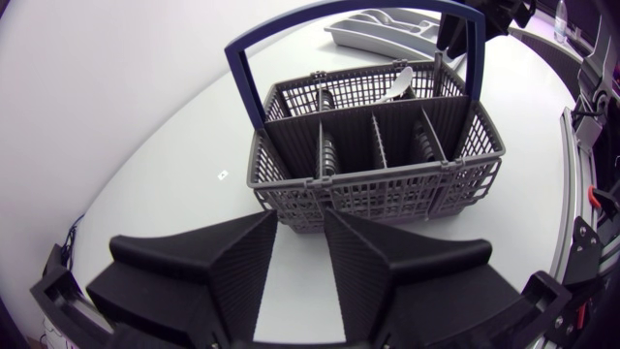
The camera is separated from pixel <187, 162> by 0.411 m.
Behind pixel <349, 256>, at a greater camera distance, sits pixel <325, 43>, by 0.511 m.
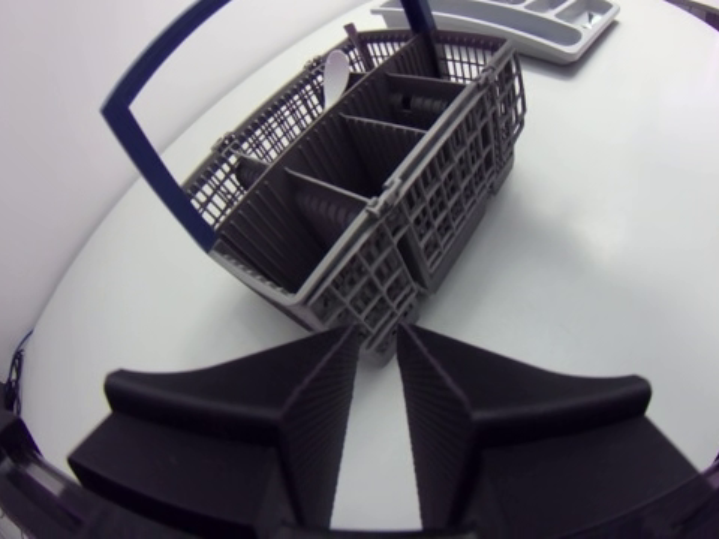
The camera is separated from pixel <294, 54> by 0.582 m.
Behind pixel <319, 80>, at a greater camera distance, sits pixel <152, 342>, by 0.082 m.
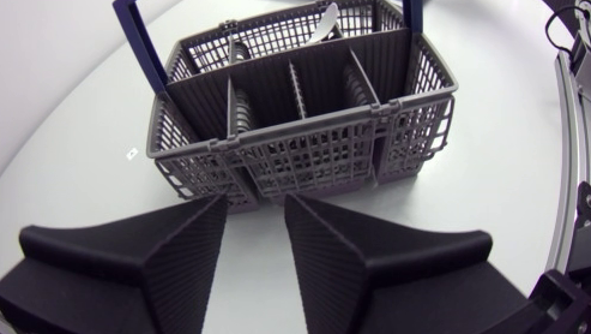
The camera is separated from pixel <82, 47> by 0.453 m.
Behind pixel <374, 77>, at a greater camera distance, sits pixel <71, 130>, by 0.166 m.
